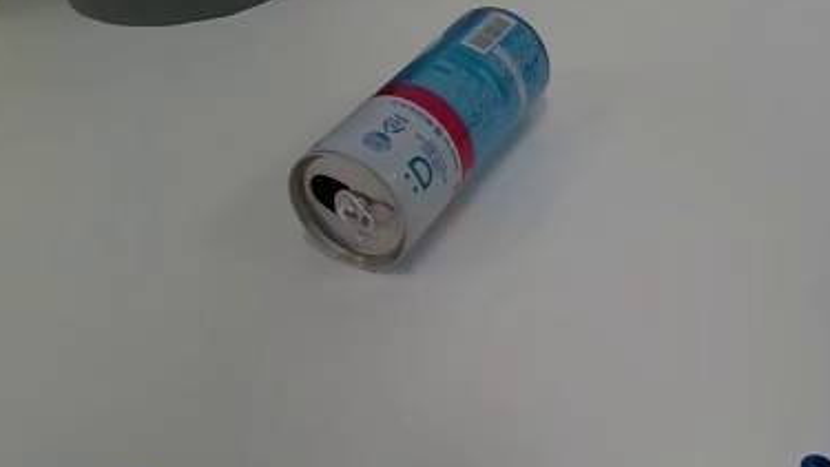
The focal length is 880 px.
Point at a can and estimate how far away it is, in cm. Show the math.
Position in the image: (426, 131)
Opposite edges: (378, 91), (472, 184)
Size in the image = √((472 - 378)² + (184 - 91)²) = 132 px
Physical size ≈ 5.3 cm
Depth = focal length · physical size / size in the image = 880 · 5.3 / 132 = 35.3 cm
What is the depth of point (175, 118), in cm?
43.2
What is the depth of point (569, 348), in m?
0.301
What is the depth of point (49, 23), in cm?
52.5
